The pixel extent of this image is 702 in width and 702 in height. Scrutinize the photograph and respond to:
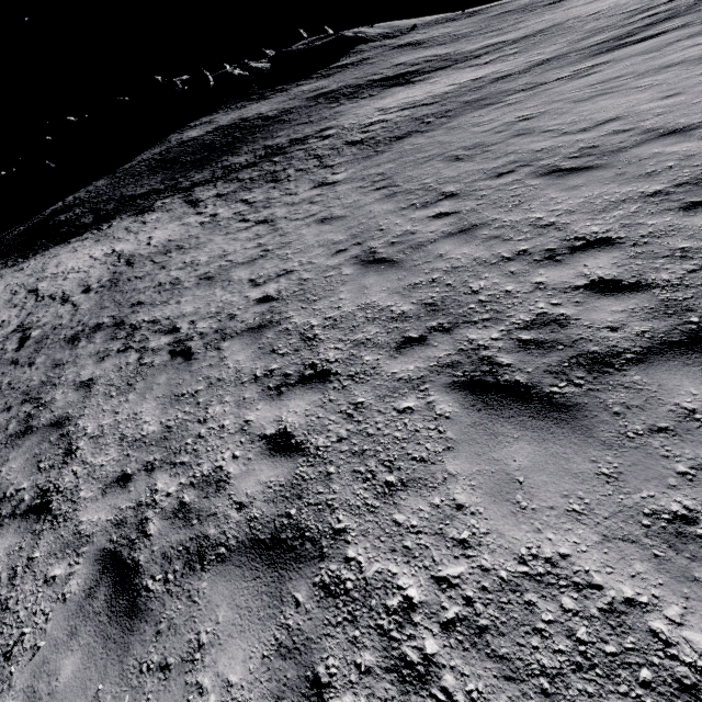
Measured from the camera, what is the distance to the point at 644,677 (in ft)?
5.83

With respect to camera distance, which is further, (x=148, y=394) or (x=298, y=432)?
(x=148, y=394)

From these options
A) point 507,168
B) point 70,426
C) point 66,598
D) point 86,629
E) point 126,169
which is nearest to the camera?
point 86,629

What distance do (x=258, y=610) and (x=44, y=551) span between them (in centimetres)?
312

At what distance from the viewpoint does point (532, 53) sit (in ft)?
72.6

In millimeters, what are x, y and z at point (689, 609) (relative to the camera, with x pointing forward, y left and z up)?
(1898, -1830, -1397)

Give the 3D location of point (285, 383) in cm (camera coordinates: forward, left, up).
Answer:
(481, 89, -44)

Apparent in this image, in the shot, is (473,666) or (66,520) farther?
(66,520)

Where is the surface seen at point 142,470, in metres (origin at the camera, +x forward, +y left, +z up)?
(4.50, 2.68, -1.53)

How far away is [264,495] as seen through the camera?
11.5 ft

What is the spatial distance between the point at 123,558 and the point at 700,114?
1141cm

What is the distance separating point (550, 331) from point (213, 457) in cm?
409

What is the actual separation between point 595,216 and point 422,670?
590 cm

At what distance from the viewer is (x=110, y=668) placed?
276 centimetres

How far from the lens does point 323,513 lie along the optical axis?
10.2 ft

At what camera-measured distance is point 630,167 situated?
5980mm

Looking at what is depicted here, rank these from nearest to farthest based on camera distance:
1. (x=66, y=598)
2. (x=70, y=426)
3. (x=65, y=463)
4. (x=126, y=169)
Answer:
(x=66, y=598), (x=65, y=463), (x=70, y=426), (x=126, y=169)

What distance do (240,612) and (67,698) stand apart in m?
1.48

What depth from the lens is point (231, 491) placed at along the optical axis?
3.69 metres

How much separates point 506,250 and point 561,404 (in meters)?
3.07

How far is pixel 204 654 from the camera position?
2596 millimetres

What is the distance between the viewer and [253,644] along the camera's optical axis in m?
2.53

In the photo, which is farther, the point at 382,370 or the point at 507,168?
the point at 507,168
